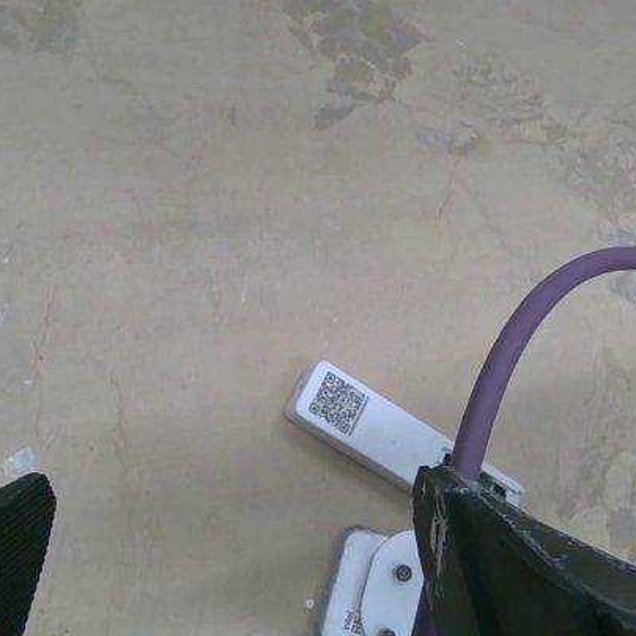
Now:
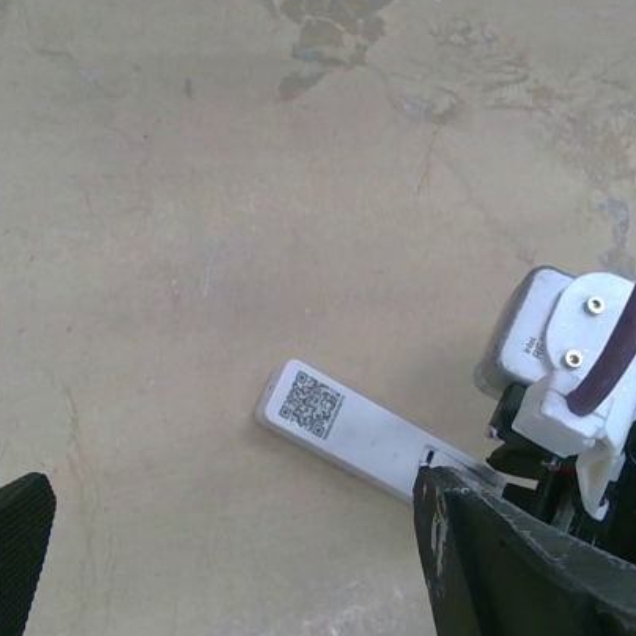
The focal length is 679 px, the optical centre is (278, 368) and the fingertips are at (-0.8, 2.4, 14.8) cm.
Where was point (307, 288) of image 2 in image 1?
[336, 299]
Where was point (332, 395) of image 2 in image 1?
[358, 396]
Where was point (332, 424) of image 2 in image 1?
[357, 422]
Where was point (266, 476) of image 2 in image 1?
[294, 469]
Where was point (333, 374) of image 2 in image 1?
[359, 377]
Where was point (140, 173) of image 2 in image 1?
[188, 190]
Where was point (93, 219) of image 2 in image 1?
[144, 229]
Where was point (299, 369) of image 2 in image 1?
[328, 370]
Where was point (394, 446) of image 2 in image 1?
[413, 446]
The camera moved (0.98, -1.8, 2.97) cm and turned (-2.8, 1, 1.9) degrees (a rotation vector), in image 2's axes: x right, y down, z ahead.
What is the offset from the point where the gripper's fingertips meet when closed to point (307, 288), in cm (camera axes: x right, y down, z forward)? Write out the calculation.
In image 1: (336, 299)
Lens distortion: small
Corrected for the turn = (336, 299) rotated by (2.8, -1, -1.9) degrees = (322, 264)
Shift in y = 264 − 288 = -24 px
Pixels from centre = 264 − 368 = -104 px
Depth = (focal length × move down − pixels from centre × move ahead) / shift = (679 × (-1.8) − (-104) × 2.97) / (-24) = (-1222.2 − (-308.88)) / (-24) = -913.32 / (-24) = 38.1 cm
Right of the camera = (x − centre x) × depth / focal length = (307 − 278) × 38.1 / 679 = 1.6 cm
Down from the camera = (y − centre y) × depth / focal length = (288 − 368) × 38.1 / 679 = -4.5 cm
From the fingertips = (right, down, depth) − fingertips = (1.6, -4.5, 38.1) − (-0.8, 2.4, 14.8) = (2.4, -6.9, 23.3) cm
If I closed now, would that point be between the fingertips? no
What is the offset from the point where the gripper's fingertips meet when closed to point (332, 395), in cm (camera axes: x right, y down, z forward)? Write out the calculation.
In image 1: (358, 396)
Lens distortion: small
Corrected for the turn = (358, 396) rotated by (2.8, -1, -1.9) degrees = (346, 360)
Shift in y = 360 − 395 = -35 px
Pixels from centre = 360 − 368 = -8 px
Depth = (focal length × move down − pixels from centre × move ahead) / shift = (679 × (-1.8) − (-8) × 2.97) / (-35) = (-1222.2 − (-23.76)) / (-35) = -1198.44 / (-35) = 34.2 cm
Right of the camera = (x − centre x) × depth / focal length = (332 − 278) × 34.2 / 679 = 2.7 cm
Down from the camera = (y − centre y) × depth / focal length = (395 − 368) × 34.2 / 679 = 1.4 cm
From the fingertips = (right, down, depth) − fingertips = (2.7, 1.4, 34.2) − (-0.8, 2.4, 14.8) = (3.5, -1.0, 19.4) cm
If I closed now, would that point be between the fingertips? no
